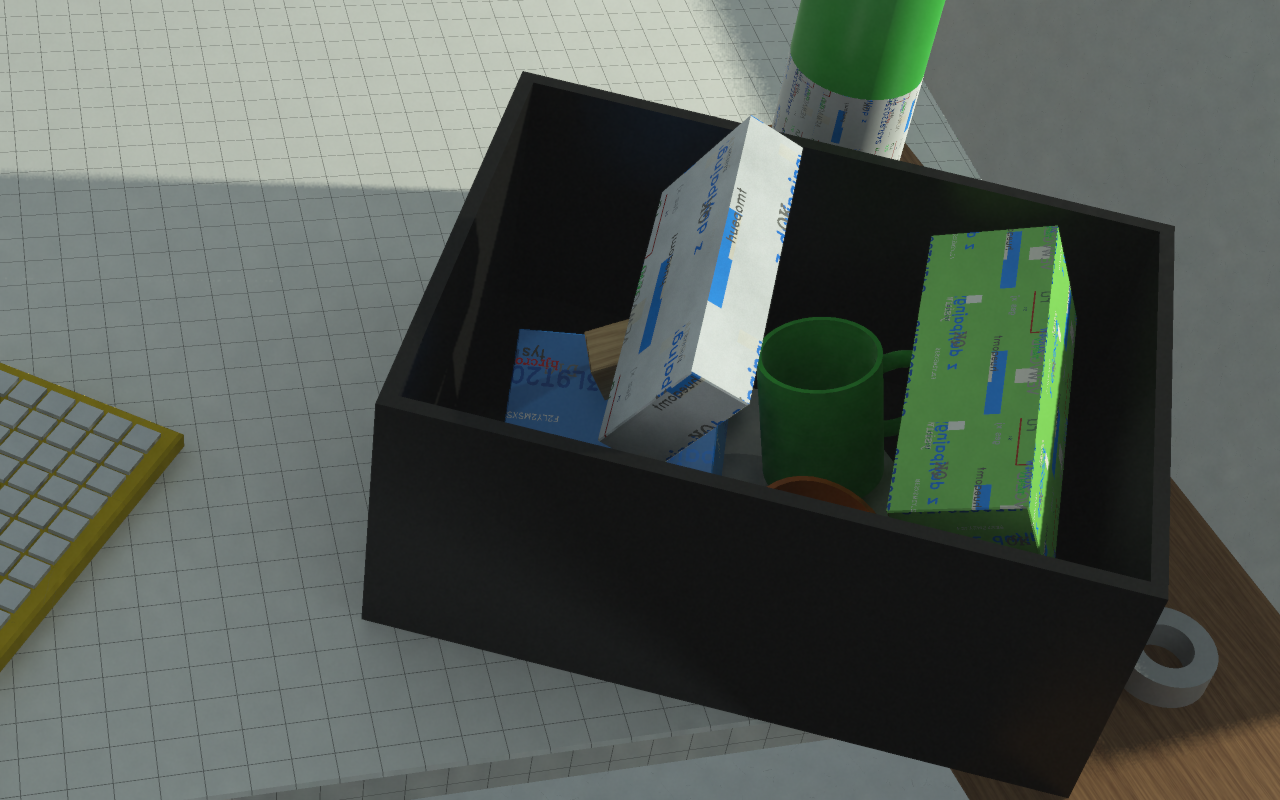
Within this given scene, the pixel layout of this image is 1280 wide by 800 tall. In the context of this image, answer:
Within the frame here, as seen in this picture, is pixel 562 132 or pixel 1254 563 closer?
pixel 562 132

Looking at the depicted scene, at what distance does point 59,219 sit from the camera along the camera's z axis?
131.3 centimetres

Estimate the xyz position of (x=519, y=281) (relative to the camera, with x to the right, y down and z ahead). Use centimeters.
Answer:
(-7.9, -7.8, 131.1)

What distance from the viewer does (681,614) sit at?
3.459 feet

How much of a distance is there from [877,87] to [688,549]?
0.382 meters

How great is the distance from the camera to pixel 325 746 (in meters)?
1.051

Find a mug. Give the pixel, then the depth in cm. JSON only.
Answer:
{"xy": [829, 418], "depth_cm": 112.5}

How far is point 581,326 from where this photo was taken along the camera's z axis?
1303 millimetres

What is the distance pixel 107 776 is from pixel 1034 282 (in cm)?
56.0

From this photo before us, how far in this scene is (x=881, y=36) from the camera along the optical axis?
1230mm

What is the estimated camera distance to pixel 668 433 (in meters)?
1.028

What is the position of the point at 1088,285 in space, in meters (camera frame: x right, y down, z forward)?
(0.273, -0.070, 1.220)

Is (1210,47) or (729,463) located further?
(1210,47)

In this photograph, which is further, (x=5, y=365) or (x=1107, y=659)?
(x=5, y=365)

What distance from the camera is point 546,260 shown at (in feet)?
4.247

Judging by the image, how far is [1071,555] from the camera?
3.973 feet

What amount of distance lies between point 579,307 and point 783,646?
343 millimetres

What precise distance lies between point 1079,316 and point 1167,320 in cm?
11.5
